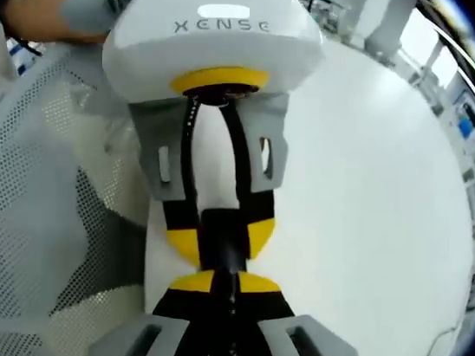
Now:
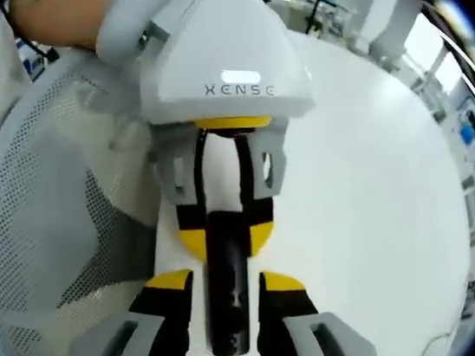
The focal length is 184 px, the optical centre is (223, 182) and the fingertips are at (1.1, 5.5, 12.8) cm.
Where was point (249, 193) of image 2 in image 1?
[246, 186]
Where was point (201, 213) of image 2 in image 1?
[192, 211]
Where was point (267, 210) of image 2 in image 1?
[267, 206]
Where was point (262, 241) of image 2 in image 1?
[262, 241]
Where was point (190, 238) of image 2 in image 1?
[180, 239]
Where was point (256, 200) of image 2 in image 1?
[254, 193]
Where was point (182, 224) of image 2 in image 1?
[170, 223]
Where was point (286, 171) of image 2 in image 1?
[287, 160]
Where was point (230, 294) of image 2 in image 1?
[229, 299]
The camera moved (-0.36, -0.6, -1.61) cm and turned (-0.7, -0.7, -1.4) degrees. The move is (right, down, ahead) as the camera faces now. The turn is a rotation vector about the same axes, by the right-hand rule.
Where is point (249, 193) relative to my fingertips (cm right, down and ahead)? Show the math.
Match in image 1: (246, 186)
Lens distortion: small
With the camera's turn undone = (246, 186) rotated by (0.7, 0.7, 1.4) degrees = (248, 184)
Parallax in y = 184 − 193 = -9 px, too small to triangulate
Depth ≈ 13.8 cm
Right of the camera = (x − centre x) × depth / focal length = (249 − 223) × 13.8 / 184 = 1.9 cm
Down from the camera = (y − centre y) × depth / focal length = (193 − 182) × 13.8 / 184 = 0.8 cm
Offset = (right, down, depth) − fingertips = (1.9, 0.8, 13.8) − (1.1, 5.5, 12.8) = (0.8, -4.7, 1.0) cm
Between the fingers? no
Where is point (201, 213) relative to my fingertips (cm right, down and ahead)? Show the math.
Match in image 1: (192, 211)
Lens distortion: small
With the camera's turn undone = (192, 211) rotated by (0.7, 0.7, 1.4) degrees = (194, 208)
Parallax in x = 194 − 201 = -7 px, too small to triangulate
Depth ≈ 13.8 cm
Right of the camera = (x − centre x) × depth / focal length = (201 − 223) × 13.8 / 184 = -1.7 cm
Down from the camera = (y − centre y) × depth / focal length = (213 − 182) × 13.8 / 184 = 2.3 cm
Offset = (right, down, depth) − fingertips = (-1.7, 2.3, 13.8) − (1.1, 5.5, 12.8) = (-2.8, -3.2, 1.0) cm
Between the fingers? no
